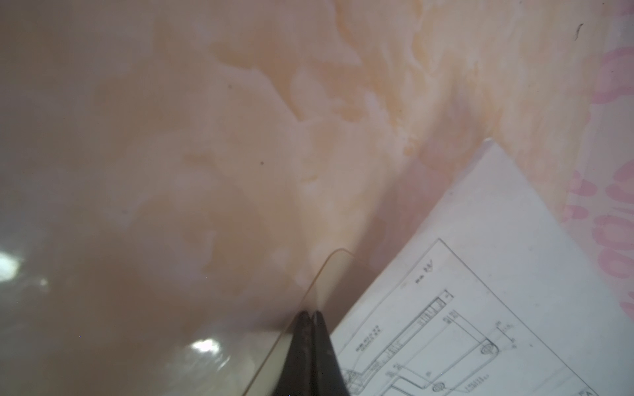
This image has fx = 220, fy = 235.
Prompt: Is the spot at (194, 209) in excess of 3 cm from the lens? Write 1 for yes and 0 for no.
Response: 1

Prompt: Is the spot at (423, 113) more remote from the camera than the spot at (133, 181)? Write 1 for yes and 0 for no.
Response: 1

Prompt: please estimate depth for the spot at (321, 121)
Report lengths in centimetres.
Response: ~7.3 cm

